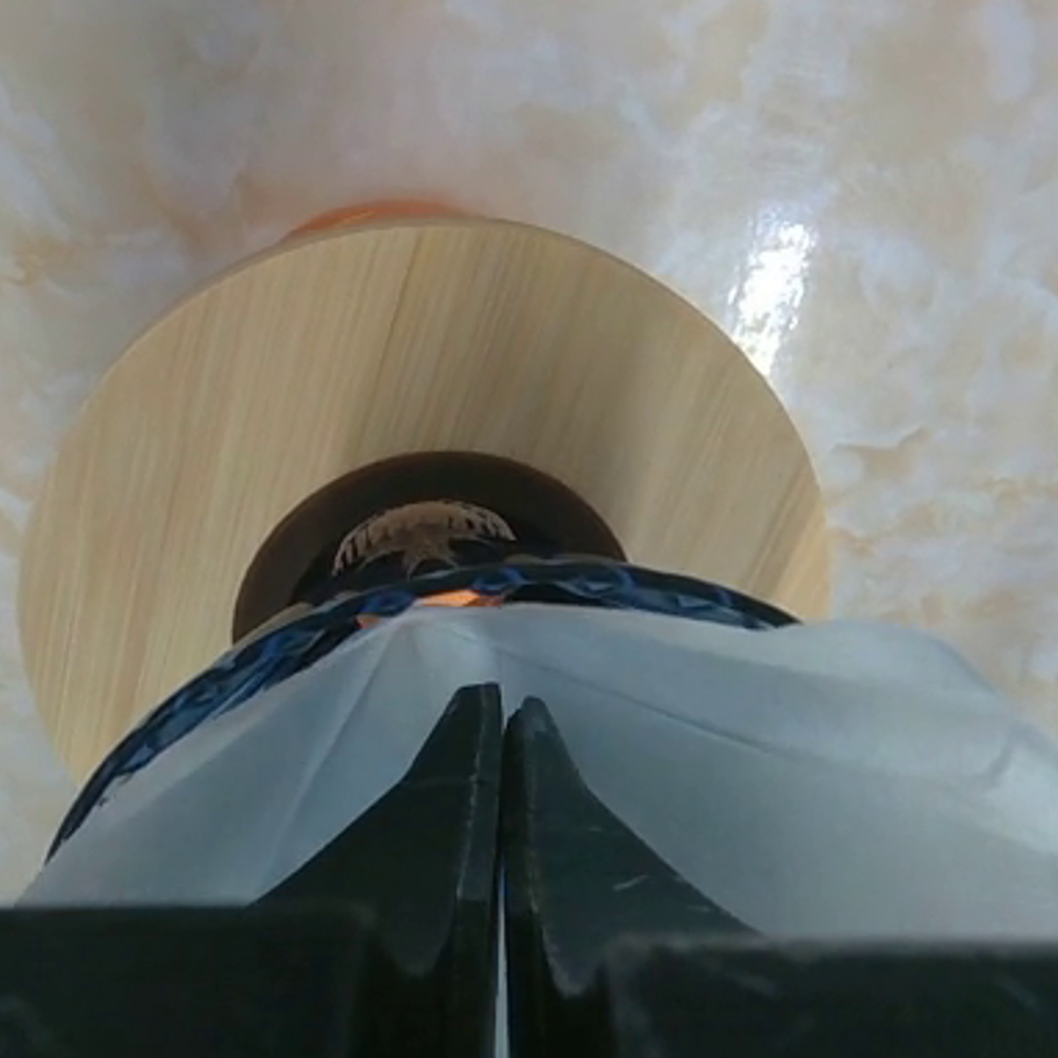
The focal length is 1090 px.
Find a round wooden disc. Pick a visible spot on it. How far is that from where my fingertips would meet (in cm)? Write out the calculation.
Where the fingertips would meet: at (500, 725), depth ≈ 14.9 cm
Round wooden disc: at (372, 342), depth ≈ 13.9 cm
Ahead = object depth - fingertip depth = 13.9 - 14.9 = -1.0 cm
Right of the fingertips ≈ -1.6 cm
Down from the fingertips ≈ -5.0 cm
Straight-line distance = sqrt(ahead^2 + right^2 + down^2) = sqrt((-1.0)^2 + (-1.6)^2 + (-5.0)^2) = 5.3 cm
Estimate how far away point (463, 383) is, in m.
0.143
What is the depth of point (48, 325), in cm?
26.8
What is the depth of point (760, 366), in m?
0.297
